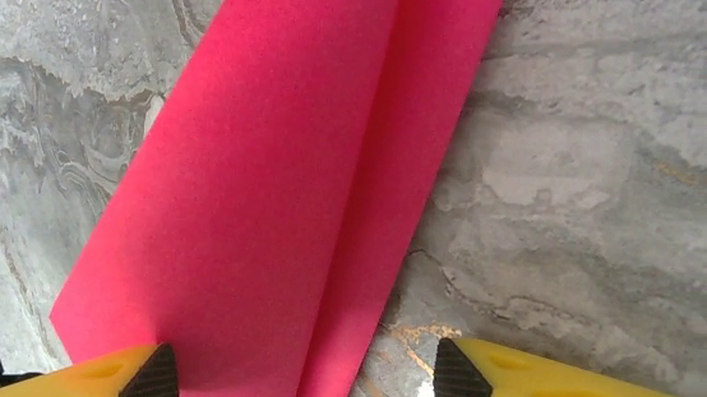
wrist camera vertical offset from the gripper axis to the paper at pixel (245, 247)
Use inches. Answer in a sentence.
The paper is 1.0 in up.
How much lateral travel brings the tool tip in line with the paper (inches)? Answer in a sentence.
I'd say 0.4 in to the left.
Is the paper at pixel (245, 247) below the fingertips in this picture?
No.
